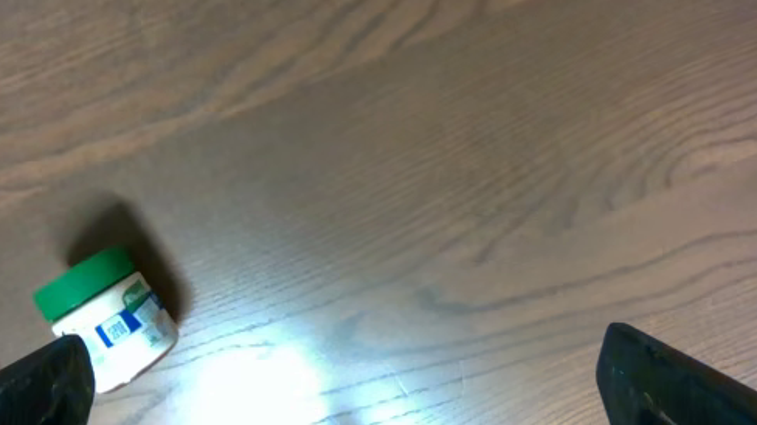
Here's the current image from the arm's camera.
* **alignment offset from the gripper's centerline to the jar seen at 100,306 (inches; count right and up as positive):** -6, -5
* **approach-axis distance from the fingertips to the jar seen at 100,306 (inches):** 7
